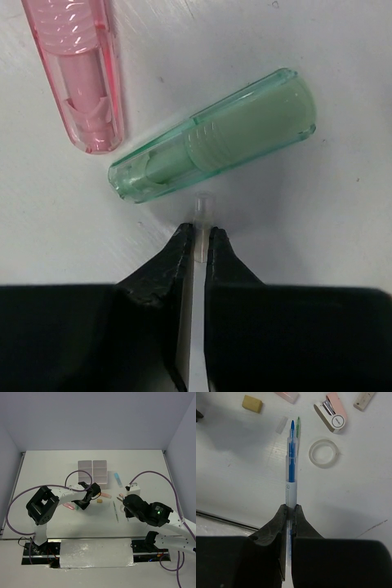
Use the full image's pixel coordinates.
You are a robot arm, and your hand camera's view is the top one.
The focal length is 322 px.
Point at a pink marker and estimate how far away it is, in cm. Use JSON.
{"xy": [82, 73], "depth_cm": 10.9}
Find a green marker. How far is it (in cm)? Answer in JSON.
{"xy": [215, 137], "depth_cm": 11.9}
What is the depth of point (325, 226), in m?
0.151
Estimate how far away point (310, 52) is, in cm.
11.7
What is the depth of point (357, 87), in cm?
12.3
